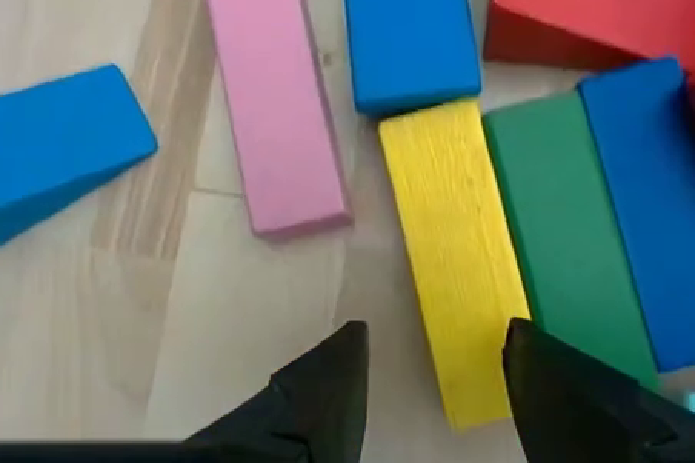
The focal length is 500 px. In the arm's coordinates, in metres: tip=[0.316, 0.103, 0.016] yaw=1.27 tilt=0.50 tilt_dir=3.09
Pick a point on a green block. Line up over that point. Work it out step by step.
Green block: at (566, 236)
Where the gripper would land: (445, 336)
Offset right in the picture: about 0.028 m
Offset up in the picture: about 0.024 m
Picture right, in the arm's axes = (cos(yaw), sin(yaw)) = (cos(1.27), sin(1.27)) = (0.296, 0.955)
Picture up, in the arm's axes = (-sin(yaw), cos(yaw)) = (-0.955, 0.296)
Move = offset right * picture right + offset up * picture up = 0.028 * (0.296, 0.955) + 0.024 * (-0.955, 0.296) = (-0.015, 0.034) m
Target = tip + move = (0.316, 0.103) + (-0.015, 0.034) = (0.301, 0.137) m
Length of the move = sqrt((-0.015)^2 + 0.034^2) = 0.037 m
Lined up before moving (within 0.02 m)? 0.037 >= 0.02, so no
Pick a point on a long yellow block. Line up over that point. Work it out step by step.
Long yellow block: at (455, 259)
Where the gripper would land: (445, 336)
Offset right in the picture: about 0.002 m
Offset up in the picture: about 0.018 m
Picture right, in the arm's axes = (cos(yaw), sin(yaw)) = (cos(1.27), sin(1.27)) = (0.296, 0.955)
Picture up, in the arm's axes = (-sin(yaw), cos(yaw)) = (-0.955, 0.296)
Move = offset right * picture right + offset up * picture up = 0.002 * (0.296, 0.955) + 0.018 * (-0.955, 0.296) = (-0.017, 0.007) m
Target = tip + move = (0.316, 0.103) + (-0.017, 0.007) = (0.299, 0.110) m
Length of the move = sqrt((-0.017)^2 + 0.007^2) = 0.018 m
Lined up before moving (within 0.02 m)? 0.018 < 0.02, so yes
